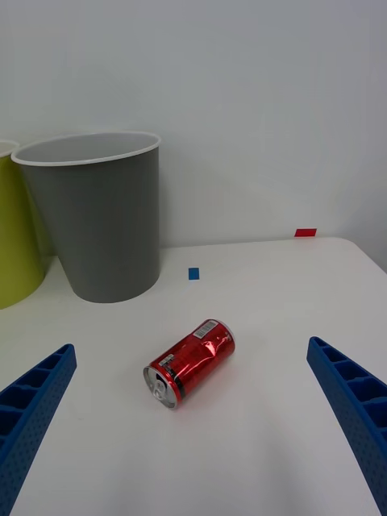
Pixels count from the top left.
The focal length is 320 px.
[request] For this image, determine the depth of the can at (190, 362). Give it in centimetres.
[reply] 33.9 centimetres
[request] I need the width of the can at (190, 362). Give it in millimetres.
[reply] 49 millimetres
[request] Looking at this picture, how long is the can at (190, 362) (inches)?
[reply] 4.4 inches
